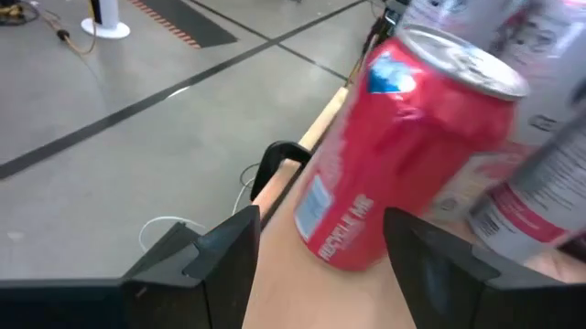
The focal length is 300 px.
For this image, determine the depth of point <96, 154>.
52.9in.

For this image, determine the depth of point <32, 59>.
65.2in.

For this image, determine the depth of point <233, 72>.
86.2in.

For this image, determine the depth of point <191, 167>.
57.4in.

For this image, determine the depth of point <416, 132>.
4.0in.

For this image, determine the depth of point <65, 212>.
44.3in.

